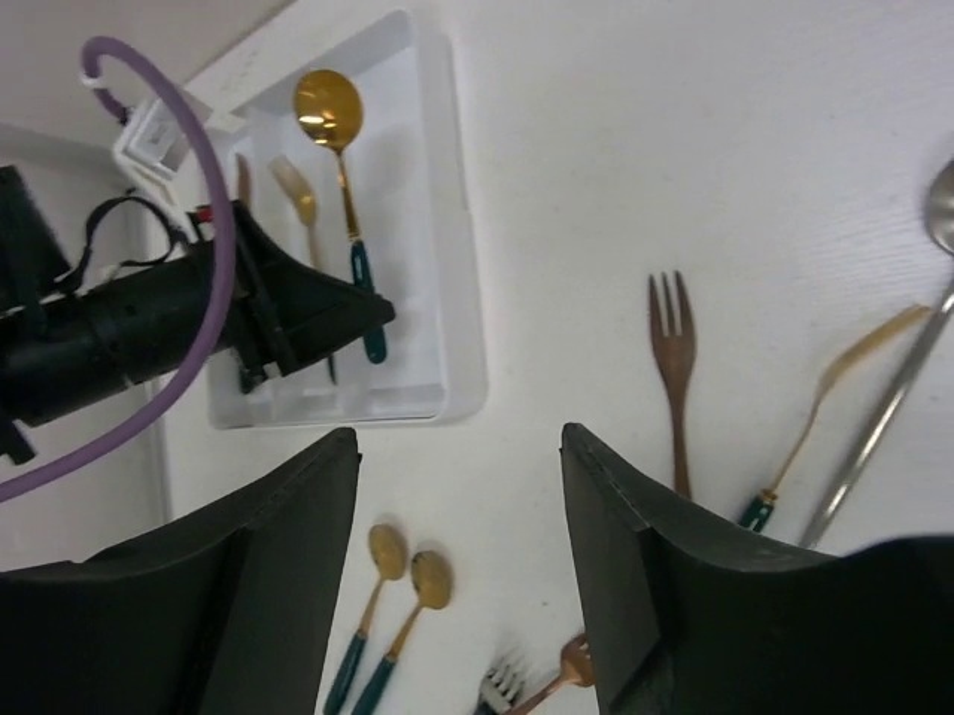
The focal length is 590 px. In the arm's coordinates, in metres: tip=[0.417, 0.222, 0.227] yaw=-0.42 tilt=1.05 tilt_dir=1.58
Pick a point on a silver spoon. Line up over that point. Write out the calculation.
Silver spoon: pixel (895, 404)
Where the gripper would land: (693, 405)
Error right in the picture ≈ 0.089 m
Error up in the picture ≈ 0.001 m
Picture right, in the arm's axes = (cos(yaw), sin(yaw)) = (cos(-0.42), sin(-0.42)) = (0.913, -0.408)
Picture up, in the arm's axes = (-sin(yaw), cos(yaw)) = (0.408, 0.913)
Move = error right * picture right + error up * picture up = 0.089 * (0.913, -0.408) + 0.001 * (0.408, 0.913) = (0.082, -0.035) m
Goal = tip + move = (0.417, 0.222) + (0.082, -0.035) = (0.499, 0.187) m
Length of the move = sqrt(0.082^2 + (-0.035)^2) = 0.089 m
Lined up already (within 0.02 m)? 0.089 >= 0.02, so no
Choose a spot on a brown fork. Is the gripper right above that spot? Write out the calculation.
Brown fork: pixel (673, 358)
Where the gripper would land: (693, 405)
Error right in the picture ≈ -0.009 m
Error up in the picture ≈ 0.025 m
Picture right, in the arm's axes = (cos(yaw), sin(yaw)) = (cos(-0.42), sin(-0.42)) = (0.913, -0.408)
Picture up, in the arm's axes = (-sin(yaw), cos(yaw)) = (0.408, 0.913)
Move = error right * picture right + error up * picture up = -0.009 * (0.913, -0.408) + 0.025 * (0.408, 0.913) = (0.002, 0.026) m
Goal = tip + move = (0.417, 0.222) + (0.002, 0.026) = (0.419, 0.248) m
Length of the move = sqrt(0.002^2 + 0.026^2) = 0.026 m
Lined up (within 0.02 m)? 0.026 >= 0.02, so no
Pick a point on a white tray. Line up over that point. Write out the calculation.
White tray: pixel (456, 225)
Where the gripper would land: (693, 405)
Error right in the picture ≈ -0.141 m
Error up in the picture ≈ 0.114 m
Picture right, in the arm's axes = (cos(yaw), sin(yaw)) = (cos(-0.42), sin(-0.42)) = (0.913, -0.408)
Picture up, in the arm's axes = (-sin(yaw), cos(yaw)) = (0.408, 0.913)
Move = error right * picture right + error up * picture up = -0.141 * (0.913, -0.408) + 0.114 * (0.408, 0.913) = (-0.082, 0.162) m
Goal = tip + move = (0.417, 0.222) + (-0.082, 0.162) = (0.335, 0.384) m
Length of the move = sqrt((-0.082)^2 + 0.162^2) = 0.182 m
Lined up already (within 0.02 m)? 0.182 >= 0.02, so no
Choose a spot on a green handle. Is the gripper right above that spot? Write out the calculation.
Green handle: pixel (757, 513)
Where the gripper would land: (693, 405)
Error right in the picture ≈ 0.031 m
Error up in the picture ≈ -0.053 m
Picture right, in the arm's axes = (cos(yaw), sin(yaw)) = (cos(-0.42), sin(-0.42)) = (0.913, -0.408)
Picture up, in the arm's axes = (-sin(yaw), cos(yaw)) = (0.408, 0.913)
Move = error right * picture right + error up * picture up = 0.031 * (0.913, -0.408) + (-0.053) * (0.408, 0.913) = (0.007, -0.061) m
Goal = tip + move = (0.417, 0.222) + (0.007, -0.061) = (0.424, 0.161) m
Length of the move = sqrt(0.007^2 + (-0.061)^2) = 0.061 m
Lined up (within 0.02 m)? 0.061 >= 0.02, so no
